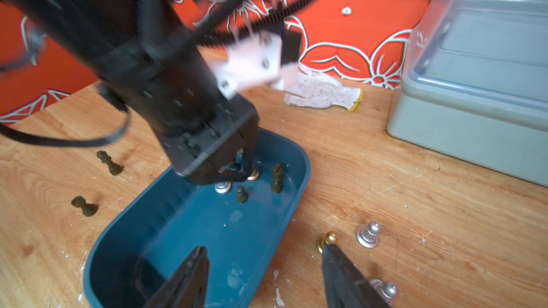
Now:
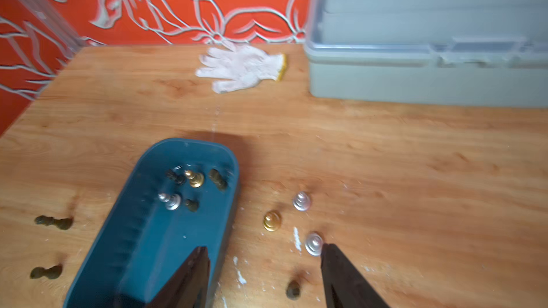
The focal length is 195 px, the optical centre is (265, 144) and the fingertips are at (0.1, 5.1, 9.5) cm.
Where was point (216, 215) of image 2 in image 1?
[265, 215]
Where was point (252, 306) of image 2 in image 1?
out of view
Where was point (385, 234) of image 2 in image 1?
out of view
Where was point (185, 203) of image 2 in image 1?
[237, 191]
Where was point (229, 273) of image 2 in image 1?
[265, 286]
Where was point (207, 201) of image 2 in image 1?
[257, 198]
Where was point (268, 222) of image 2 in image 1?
[320, 245]
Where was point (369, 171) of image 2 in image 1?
[456, 233]
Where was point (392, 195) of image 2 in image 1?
[490, 274]
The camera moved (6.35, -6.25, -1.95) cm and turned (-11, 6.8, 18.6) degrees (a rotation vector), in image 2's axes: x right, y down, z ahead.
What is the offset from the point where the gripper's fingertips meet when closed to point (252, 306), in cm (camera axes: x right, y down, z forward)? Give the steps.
In image 1: out of view, so can't triangulate
Estimated depth: about 24.6 cm
Right of the camera: about -1.6 cm
Down from the camera: about 19.2 cm
Offset = (right, down, depth) - fingertips = (-1.6, 19.2, 24.6) - (0.1, 5.1, 9.5) = (-1.7, 14.1, 15.1) cm
Would the fingertips close on that exact spot? no
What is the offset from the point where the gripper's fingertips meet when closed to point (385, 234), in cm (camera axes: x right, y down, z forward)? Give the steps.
In image 1: out of view, so can't triangulate
Estimated depth: about 26.2 cm
Right of the camera: about 16.3 cm
Down from the camera: about 11.3 cm
Offset = (right, down, depth) - fingertips = (16.3, 11.3, 26.2) - (0.1, 5.1, 9.5) = (16.2, 6.2, 16.7) cm
Would the fingertips close on that exact spot? no
